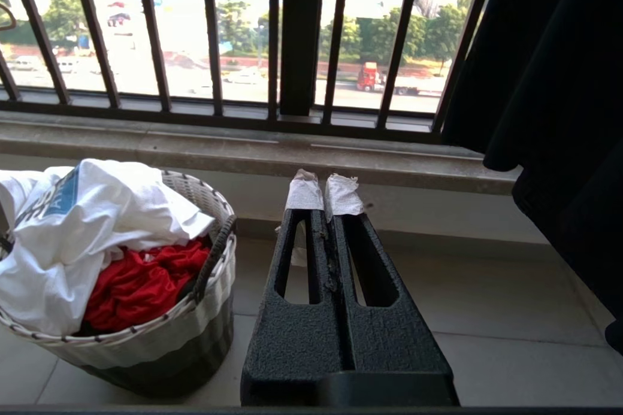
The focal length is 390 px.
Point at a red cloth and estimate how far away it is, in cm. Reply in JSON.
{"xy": [139, 285], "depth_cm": 54.0}
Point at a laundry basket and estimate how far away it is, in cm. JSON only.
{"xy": [158, 359], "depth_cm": 59.6}
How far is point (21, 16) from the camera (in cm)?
85.3
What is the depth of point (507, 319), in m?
0.92
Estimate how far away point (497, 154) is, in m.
0.42
